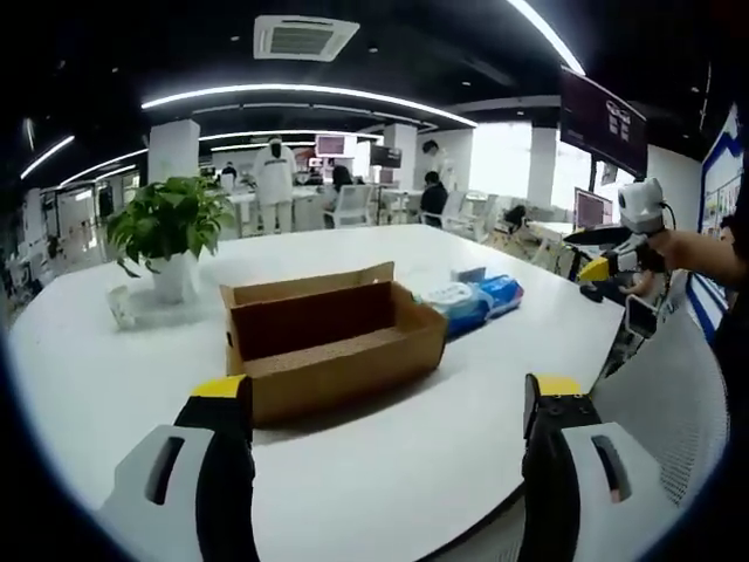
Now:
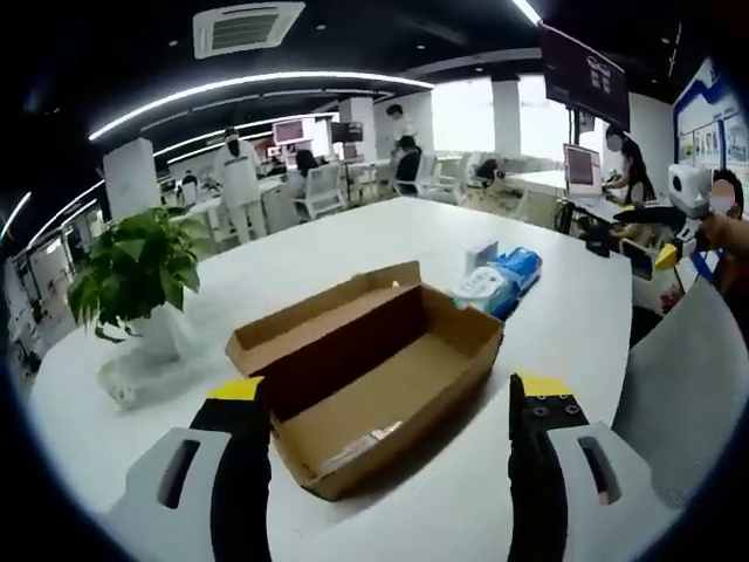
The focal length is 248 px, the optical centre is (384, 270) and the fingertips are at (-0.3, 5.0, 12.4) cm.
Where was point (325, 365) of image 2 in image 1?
[293, 324]
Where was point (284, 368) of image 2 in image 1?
[257, 317]
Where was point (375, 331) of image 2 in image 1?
[343, 311]
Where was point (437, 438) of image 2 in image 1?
[369, 403]
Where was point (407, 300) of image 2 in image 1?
[377, 292]
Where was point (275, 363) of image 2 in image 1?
[250, 307]
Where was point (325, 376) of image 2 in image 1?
[291, 334]
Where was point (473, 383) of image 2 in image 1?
[413, 367]
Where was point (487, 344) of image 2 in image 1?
[420, 330]
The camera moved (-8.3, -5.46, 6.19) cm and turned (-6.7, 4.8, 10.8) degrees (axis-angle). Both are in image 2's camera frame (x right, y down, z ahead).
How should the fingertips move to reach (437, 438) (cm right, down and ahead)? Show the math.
Match in image 1: (369, 403)
Lens distortion: too large to triangulate
Depth by eye ≈ 24.3 cm
Right of the camera ≈ 6.3 cm
Down from the camera ≈ 20.1 cm
From the fingertips = (right, down, depth) - fingertips = (6.3, 20.1, 24.3) - (-0.3, 5.0, 12.4) = (6.6, 15.1, 11.9) cm
Is that point where the fingertips would close? no
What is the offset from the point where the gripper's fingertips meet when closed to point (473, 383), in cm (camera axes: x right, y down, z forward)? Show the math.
Match in image 1: (413, 367)
Lens distortion: too large to triangulate
Depth by eye ≈ 27.5 cm
Right of the camera ≈ 11.2 cm
Down from the camera ≈ 14.2 cm
From the fingertips = (right, down, depth) - fingertips = (11.2, 14.2, 27.5) - (-0.3, 5.0, 12.4) = (11.5, 9.2, 15.1) cm
Is that point where the fingertips would close? no
